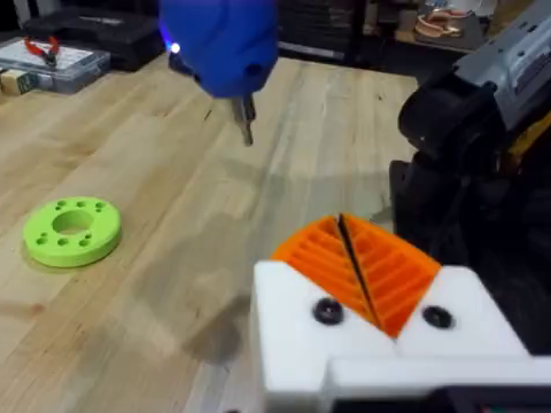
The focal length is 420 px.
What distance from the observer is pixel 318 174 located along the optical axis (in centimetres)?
54.7

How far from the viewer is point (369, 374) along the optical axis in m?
0.109

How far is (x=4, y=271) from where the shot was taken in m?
0.351

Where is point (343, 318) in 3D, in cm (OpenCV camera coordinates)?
(2.2, 3.6, 13.7)

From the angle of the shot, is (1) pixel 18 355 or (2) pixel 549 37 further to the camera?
(2) pixel 549 37

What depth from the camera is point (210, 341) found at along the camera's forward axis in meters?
0.327

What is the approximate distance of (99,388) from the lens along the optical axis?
0.926 ft

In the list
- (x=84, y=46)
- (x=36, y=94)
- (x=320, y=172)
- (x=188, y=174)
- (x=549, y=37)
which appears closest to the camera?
(x=549, y=37)

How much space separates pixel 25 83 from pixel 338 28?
4.045 feet

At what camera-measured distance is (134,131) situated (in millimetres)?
580

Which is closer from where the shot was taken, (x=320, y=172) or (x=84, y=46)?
(x=320, y=172)

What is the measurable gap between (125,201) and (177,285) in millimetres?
140

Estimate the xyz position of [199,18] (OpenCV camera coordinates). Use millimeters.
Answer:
(-28, -68, 151)

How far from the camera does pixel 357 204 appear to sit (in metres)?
0.506

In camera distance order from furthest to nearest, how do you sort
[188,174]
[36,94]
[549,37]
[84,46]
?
[84,46] → [36,94] → [188,174] → [549,37]

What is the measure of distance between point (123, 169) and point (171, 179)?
0.209 ft

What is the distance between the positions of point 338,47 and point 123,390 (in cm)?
153.6

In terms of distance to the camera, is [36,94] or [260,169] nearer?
[260,169]

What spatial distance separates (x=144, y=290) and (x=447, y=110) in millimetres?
316

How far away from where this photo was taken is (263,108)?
27.34 inches

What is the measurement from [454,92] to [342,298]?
12.66 inches

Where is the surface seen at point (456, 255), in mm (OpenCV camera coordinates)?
(178, 49, 433)

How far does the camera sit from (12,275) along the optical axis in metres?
0.348
